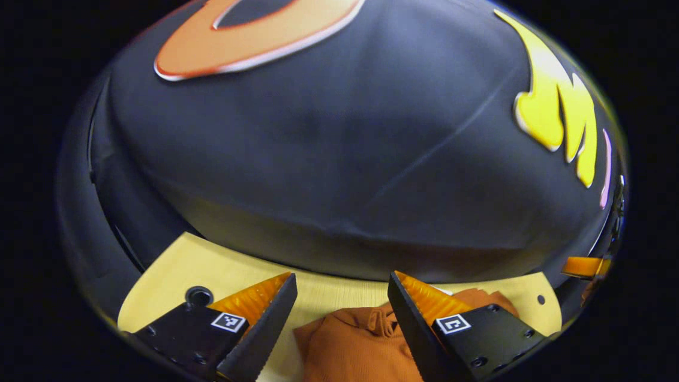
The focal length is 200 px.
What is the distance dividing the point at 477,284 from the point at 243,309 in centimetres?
40.3

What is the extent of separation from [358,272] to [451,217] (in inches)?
6.25

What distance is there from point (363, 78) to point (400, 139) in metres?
0.06

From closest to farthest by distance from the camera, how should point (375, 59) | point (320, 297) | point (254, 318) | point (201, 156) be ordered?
1. point (254, 318)
2. point (375, 59)
3. point (201, 156)
4. point (320, 297)

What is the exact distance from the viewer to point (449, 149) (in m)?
0.13

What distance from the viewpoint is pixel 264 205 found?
0.17m

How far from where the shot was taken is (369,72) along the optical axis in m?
0.11

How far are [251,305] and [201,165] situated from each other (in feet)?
0.48

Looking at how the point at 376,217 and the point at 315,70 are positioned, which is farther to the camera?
the point at 376,217

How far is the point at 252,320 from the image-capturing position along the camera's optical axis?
2.79 inches

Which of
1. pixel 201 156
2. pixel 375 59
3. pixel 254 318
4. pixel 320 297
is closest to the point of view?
pixel 254 318

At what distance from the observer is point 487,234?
0.17 metres

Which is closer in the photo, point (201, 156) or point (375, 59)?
point (375, 59)

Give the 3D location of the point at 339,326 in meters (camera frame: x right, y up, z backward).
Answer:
(-0.003, -0.202, -0.193)

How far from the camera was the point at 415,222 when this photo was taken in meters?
0.16

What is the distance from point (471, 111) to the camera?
0.11 m

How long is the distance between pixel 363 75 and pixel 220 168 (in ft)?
0.48

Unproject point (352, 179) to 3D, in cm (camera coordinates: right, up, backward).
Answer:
(1.0, 1.1, -14.8)

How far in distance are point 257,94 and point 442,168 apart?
0.16 m

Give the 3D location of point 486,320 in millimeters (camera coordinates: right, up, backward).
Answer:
(68, -67, -48)

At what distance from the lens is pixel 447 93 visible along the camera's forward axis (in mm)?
108

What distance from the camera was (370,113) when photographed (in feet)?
0.40

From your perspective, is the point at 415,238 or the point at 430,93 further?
the point at 415,238
